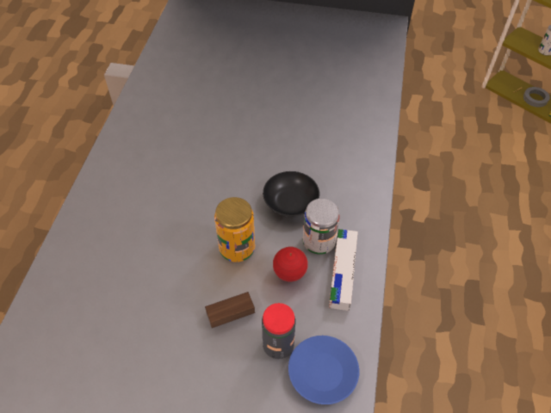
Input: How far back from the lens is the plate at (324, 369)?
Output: Roughly 1.21 meters
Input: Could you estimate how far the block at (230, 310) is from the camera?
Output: Roughly 1.26 meters
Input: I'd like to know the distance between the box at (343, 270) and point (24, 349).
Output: Roughly 0.73 meters
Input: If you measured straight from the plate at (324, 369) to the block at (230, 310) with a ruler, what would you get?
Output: Roughly 0.24 meters
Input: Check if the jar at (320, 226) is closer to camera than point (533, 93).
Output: Yes
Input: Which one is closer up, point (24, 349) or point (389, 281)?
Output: Point (24, 349)
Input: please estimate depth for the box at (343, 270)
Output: Roughly 1.32 meters
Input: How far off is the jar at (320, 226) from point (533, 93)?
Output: Roughly 1.92 meters
